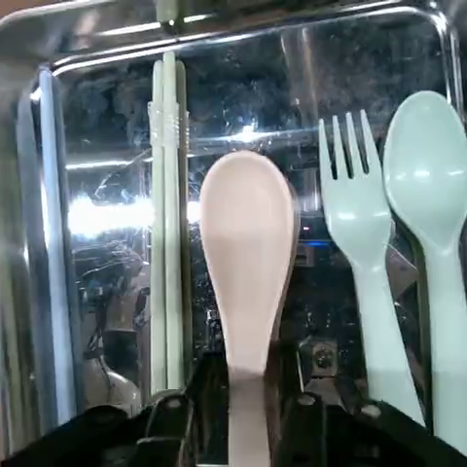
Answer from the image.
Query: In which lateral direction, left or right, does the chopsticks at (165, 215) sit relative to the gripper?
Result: Left for the chopsticks at (165, 215).
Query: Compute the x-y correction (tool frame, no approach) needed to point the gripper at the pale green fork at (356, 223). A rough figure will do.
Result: 0.04 m right and 0.06 m up, then it's aligned.
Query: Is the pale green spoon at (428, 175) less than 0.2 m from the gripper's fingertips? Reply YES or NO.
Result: YES
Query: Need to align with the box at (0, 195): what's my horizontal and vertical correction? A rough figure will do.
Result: 0.11 m left and 0.07 m up in the tool frame.
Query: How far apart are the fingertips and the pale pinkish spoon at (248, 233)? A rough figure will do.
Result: The fingertips are 0.06 m from the pale pinkish spoon at (248, 233).
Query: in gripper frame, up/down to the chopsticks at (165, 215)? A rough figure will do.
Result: 0.06 m up.
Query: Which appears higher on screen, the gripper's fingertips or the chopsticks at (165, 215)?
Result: The chopsticks at (165, 215) is higher in the frame.
